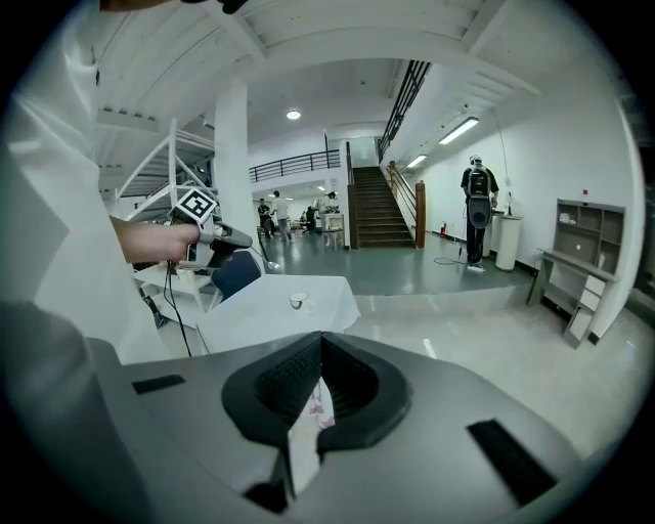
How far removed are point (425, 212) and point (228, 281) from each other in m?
3.513

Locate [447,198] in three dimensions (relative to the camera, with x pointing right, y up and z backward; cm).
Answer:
(340.1, 168.2, -348.1)

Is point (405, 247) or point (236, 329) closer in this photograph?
point (236, 329)

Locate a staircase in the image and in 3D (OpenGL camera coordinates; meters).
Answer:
[381,210], at (1.548, 1.339, -4.058)

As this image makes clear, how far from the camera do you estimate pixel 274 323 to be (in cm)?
62.0

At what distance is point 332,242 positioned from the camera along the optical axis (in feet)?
12.341

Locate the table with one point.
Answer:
(255, 312)

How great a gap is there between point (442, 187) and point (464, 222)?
136.3 centimetres

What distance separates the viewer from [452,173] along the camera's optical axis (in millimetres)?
3041

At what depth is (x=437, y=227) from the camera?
422.9 cm

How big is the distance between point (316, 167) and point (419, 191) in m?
5.711

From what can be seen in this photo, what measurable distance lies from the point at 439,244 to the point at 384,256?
173.5 centimetres

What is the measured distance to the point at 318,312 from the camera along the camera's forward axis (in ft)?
2.214

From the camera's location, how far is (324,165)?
6.920 m

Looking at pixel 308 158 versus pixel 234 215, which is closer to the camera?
pixel 234 215

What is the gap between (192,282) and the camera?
1073mm

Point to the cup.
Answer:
[298,299]

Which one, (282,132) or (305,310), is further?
(282,132)

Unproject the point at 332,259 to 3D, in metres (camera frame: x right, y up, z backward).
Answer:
(0.118, -0.019, -2.796)

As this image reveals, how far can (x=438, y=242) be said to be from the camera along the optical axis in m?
3.325
